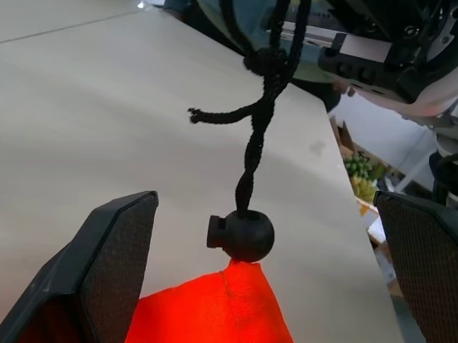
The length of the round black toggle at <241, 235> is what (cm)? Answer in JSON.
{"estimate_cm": 2.6}

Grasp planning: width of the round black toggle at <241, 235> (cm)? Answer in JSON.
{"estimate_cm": 1.7}

